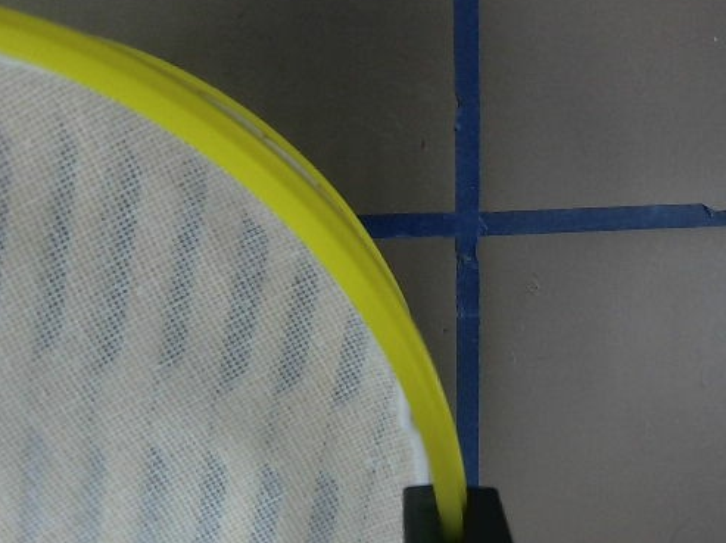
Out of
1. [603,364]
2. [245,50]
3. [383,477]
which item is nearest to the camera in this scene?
[383,477]

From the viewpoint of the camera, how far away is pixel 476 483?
0.305 m

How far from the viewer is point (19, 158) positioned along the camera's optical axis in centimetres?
16.1

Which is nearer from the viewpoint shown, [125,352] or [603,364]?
[125,352]

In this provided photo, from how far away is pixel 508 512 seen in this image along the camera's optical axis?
12.02 inches

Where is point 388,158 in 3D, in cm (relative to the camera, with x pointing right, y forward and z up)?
(1.0, 27.9, 4.6)

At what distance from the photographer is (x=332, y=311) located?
164 millimetres

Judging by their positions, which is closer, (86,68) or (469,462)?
(86,68)

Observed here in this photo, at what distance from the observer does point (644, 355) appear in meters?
0.286

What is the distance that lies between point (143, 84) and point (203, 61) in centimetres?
15.4

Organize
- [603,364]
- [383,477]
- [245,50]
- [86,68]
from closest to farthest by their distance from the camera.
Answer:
[86,68], [383,477], [245,50], [603,364]

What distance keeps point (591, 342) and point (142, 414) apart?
0.190m

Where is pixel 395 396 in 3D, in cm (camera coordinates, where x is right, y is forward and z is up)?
(0.8, 16.5, -3.0)

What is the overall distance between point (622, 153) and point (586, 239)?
3.7 centimetres

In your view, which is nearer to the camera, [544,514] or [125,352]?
[125,352]

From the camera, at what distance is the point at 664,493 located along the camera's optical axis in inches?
11.62

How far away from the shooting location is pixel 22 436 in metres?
0.183

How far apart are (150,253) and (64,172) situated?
26 millimetres

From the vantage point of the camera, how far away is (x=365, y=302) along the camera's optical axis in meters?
0.135

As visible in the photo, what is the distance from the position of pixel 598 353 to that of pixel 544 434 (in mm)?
44

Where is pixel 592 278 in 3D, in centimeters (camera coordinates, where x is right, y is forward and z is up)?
(9.6, 28.3, -0.3)

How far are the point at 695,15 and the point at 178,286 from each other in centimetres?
22.4

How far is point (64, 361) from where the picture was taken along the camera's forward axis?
17.7 centimetres
